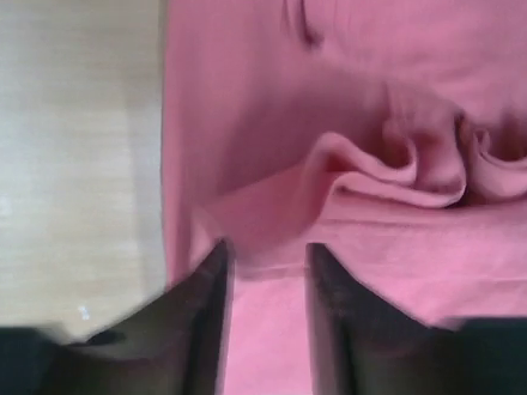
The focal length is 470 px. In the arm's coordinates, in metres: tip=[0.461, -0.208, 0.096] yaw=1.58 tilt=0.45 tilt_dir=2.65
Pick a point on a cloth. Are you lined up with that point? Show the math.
Cloth: at (413, 84)
Where the gripper would land: (239, 162)
Gap right in the image ≈ 0.078 m
Gap up in the image ≈ 0.030 m
Image right, in the arm's axes = (cos(yaw), sin(yaw)) = (cos(1.58), sin(1.58)) = (-0.009, 1.000)
Image up, in the arm's axes = (-sin(yaw), cos(yaw)) = (-1.000, -0.009)
Move = gap right × image right + gap up × image up = 0.078 × (-0.009, 1.000) + 0.030 × (-1.000, -0.009) = (-0.031, 0.078) m
Target = tip + move = (0.461, -0.208) + (-0.031, 0.078) = (0.430, -0.130) m
Distance to move = √((-0.031)² + 0.078²) = 0.084 m
Lined up (within 0.02 m)? 0.084 ≥ 0.02, so no
